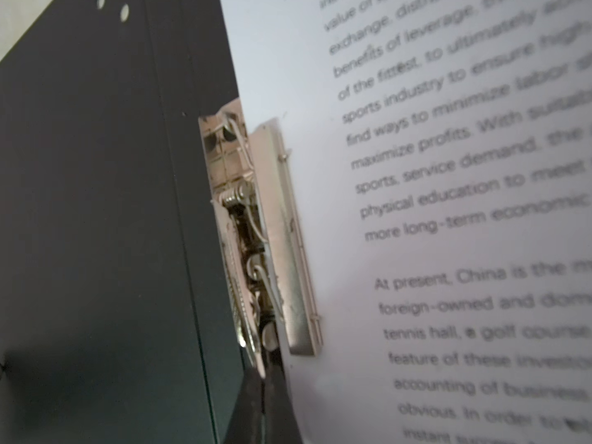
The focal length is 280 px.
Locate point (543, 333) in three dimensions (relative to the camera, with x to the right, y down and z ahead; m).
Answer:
(0.055, 0.024, 0.070)

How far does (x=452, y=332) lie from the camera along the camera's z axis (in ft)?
0.25

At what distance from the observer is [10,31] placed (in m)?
0.17

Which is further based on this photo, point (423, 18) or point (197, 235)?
point (197, 235)

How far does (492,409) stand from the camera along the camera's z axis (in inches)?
2.92

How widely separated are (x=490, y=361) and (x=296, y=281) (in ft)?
0.17

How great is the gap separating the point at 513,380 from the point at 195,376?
104 millimetres

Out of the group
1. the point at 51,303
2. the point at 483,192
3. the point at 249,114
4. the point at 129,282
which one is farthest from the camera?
the point at 51,303

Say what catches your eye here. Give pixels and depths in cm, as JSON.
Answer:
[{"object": "spine clip", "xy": [281, 233], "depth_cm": 9.2}]

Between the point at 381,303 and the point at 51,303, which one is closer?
the point at 381,303

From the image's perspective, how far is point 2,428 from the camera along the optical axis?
0.18m

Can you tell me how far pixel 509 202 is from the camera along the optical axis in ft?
0.24

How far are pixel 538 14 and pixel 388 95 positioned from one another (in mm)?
32

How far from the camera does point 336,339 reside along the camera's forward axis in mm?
88

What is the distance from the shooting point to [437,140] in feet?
0.25

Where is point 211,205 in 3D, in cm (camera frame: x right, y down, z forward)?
(-3.4, -0.6, 10.6)

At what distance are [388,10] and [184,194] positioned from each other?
8.9cm

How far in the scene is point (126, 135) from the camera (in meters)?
0.12
